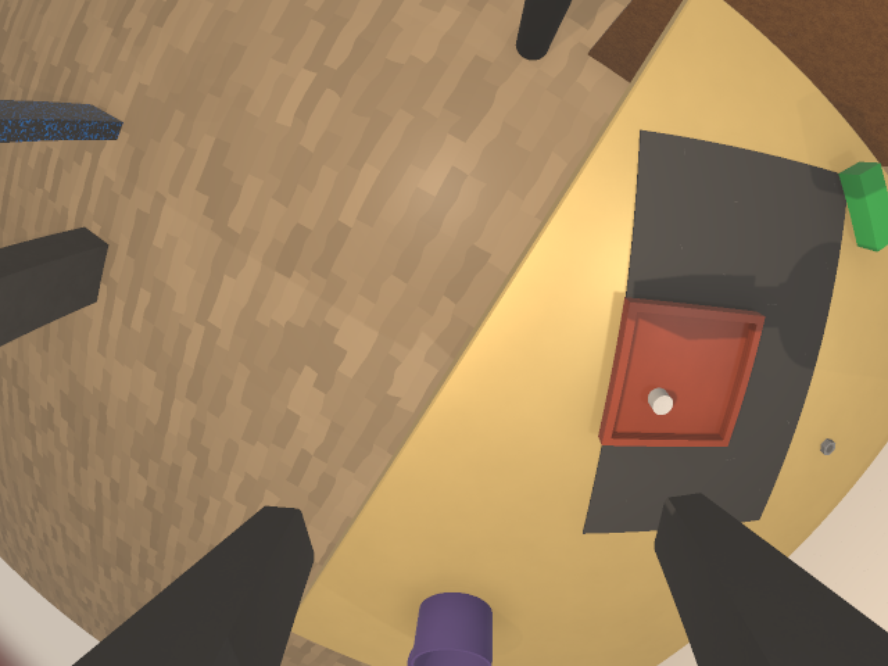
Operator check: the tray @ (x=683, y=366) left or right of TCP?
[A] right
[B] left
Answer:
A
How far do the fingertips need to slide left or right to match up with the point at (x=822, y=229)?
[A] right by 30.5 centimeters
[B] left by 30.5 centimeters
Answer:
A
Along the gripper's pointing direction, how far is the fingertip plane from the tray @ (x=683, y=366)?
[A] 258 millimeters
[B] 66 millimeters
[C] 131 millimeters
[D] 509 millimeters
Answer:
A
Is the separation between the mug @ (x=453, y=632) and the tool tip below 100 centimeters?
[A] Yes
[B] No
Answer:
A
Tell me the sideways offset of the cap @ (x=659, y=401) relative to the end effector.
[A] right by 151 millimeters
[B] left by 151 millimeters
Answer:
A
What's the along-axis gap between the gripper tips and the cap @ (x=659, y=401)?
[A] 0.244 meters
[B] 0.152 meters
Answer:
A
